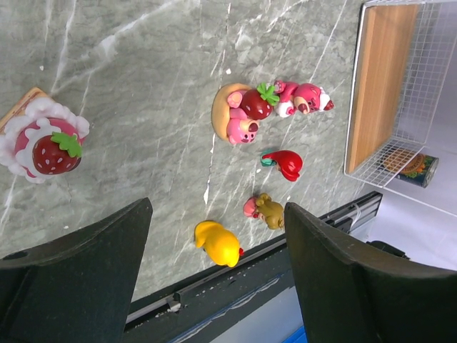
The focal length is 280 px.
so is the strawberry cake toy at (43,136) left of the tool tip or what
yes

how far is the strawberry cake toy at (43,136) in front of gripper along the direction its pointing
(Unit: cm) Leave out the unit.
2.7

